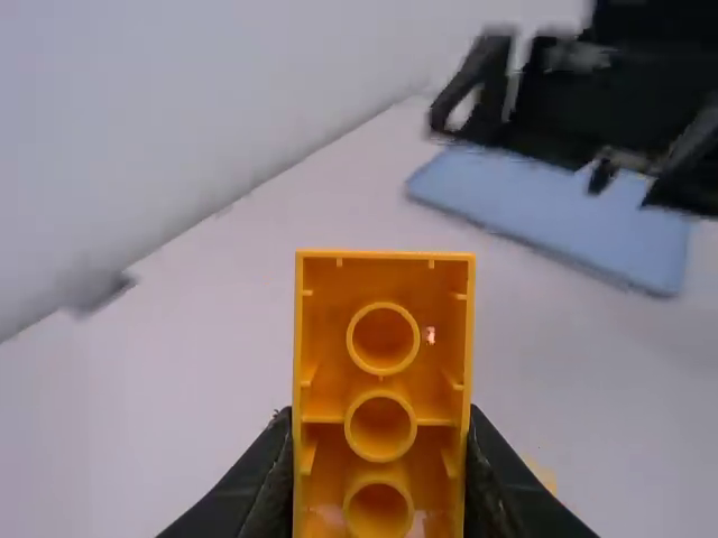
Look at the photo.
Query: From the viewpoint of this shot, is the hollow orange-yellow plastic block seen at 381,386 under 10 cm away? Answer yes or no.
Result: Yes.
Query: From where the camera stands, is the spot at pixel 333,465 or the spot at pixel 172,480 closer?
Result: The spot at pixel 333,465.
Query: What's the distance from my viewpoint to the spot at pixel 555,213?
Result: ~66.0 cm.
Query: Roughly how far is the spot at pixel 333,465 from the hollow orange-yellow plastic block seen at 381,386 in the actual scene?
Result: ~1.9 cm.
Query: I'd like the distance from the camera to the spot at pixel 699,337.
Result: ~47.8 cm.
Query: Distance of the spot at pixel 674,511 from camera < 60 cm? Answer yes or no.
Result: Yes.
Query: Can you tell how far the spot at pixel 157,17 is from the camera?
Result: ~43.2 cm.
